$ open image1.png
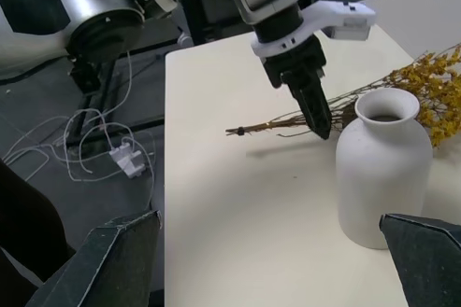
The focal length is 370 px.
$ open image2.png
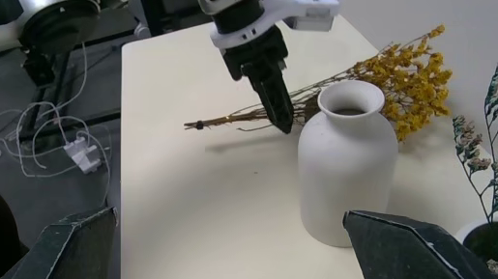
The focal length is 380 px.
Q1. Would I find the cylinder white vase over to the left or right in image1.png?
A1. right

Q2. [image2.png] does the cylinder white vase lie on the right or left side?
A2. right

